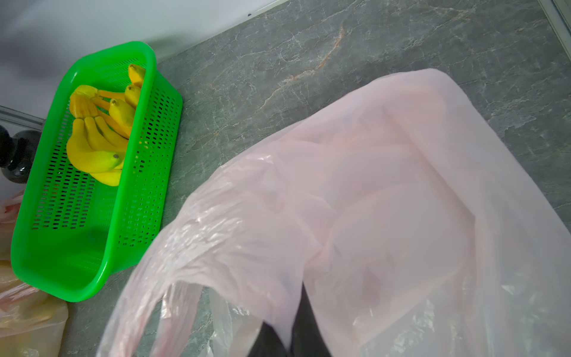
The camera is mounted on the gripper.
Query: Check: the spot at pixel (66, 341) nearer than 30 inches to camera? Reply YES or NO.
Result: YES.
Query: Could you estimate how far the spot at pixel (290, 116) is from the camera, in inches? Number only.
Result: 12.4
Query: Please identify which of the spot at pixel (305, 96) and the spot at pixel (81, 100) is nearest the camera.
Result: spot at pixel (305, 96)
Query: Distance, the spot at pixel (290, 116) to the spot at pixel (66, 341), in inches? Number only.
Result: 23.3
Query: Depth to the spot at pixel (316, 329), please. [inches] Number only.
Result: 2.5
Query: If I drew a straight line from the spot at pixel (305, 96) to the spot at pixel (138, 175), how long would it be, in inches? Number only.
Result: 11.0
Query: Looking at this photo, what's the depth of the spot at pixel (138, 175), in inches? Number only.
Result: 11.9
